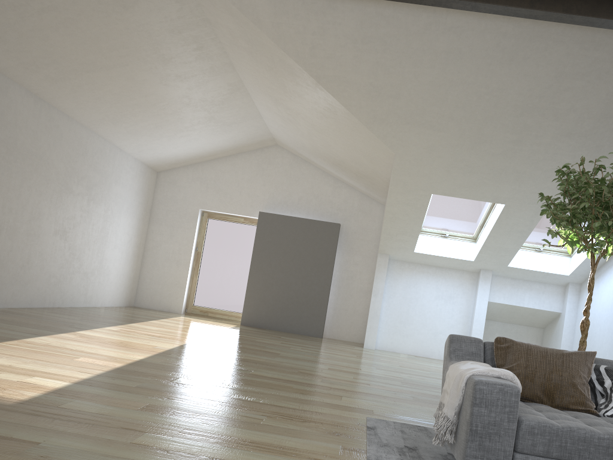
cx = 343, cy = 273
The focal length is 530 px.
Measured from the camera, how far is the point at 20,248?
6989 mm

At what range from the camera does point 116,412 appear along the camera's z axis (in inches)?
112

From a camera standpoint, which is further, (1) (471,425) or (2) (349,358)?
(2) (349,358)

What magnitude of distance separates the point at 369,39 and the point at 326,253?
210 inches

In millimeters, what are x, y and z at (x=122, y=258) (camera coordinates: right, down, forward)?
(-4113, -291, 9894)

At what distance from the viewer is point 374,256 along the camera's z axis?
34.7 ft

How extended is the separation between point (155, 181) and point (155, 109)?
304 centimetres

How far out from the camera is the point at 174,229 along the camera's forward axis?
424 inches

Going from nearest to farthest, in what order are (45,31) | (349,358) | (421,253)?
1. (45,31)
2. (349,358)
3. (421,253)

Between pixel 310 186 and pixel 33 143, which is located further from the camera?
pixel 310 186

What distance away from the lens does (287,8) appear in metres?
5.18

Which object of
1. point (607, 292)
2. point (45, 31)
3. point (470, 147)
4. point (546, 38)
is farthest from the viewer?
point (607, 292)

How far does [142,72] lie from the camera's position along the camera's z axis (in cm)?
685

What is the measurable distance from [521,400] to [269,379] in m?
2.42

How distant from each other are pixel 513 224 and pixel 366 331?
10.6ft

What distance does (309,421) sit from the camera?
3339 millimetres

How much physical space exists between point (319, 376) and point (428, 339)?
467 centimetres

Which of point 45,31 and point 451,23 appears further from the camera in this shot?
point 45,31

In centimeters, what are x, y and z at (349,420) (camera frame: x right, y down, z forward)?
(4, 97, 353)

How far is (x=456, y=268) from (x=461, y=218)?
3.77ft

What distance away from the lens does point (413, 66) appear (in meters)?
5.58

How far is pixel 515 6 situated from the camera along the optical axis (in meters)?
4.53

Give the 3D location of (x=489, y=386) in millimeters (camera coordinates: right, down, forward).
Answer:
(628, 481, 2274)
